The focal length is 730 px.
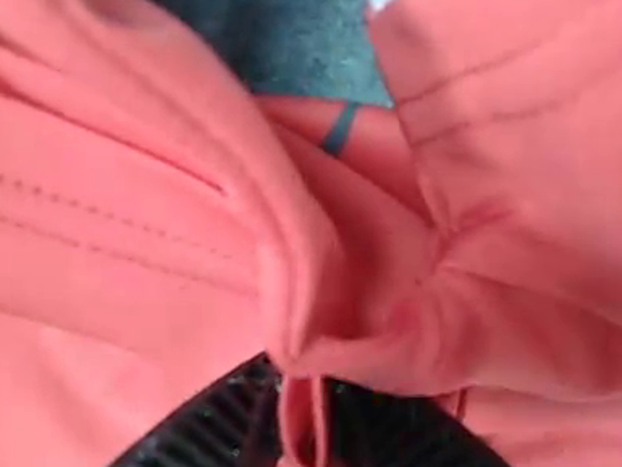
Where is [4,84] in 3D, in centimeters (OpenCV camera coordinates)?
(-4.8, -2.3, 12.0)

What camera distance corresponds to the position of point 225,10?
120 millimetres

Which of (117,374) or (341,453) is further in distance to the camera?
(117,374)

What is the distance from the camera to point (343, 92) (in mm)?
122

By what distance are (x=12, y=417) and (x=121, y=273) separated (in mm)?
55

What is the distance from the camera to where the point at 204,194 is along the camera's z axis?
124 millimetres

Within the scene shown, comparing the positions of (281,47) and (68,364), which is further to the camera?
(68,364)

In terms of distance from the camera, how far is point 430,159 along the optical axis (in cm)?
11.8

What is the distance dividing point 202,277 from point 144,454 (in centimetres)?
3.6

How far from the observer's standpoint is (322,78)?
12.3cm

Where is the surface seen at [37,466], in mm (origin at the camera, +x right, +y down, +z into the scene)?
(-59, 51, 163)

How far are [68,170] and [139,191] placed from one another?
1.1cm

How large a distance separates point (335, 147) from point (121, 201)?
0.04 metres

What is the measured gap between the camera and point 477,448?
101 millimetres

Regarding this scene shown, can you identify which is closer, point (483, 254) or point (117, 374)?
point (483, 254)

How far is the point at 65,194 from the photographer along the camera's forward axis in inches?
4.84

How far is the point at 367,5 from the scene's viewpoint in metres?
0.12

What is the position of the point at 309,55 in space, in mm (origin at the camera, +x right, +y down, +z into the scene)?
(0, -29, 121)

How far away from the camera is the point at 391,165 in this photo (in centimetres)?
12.3
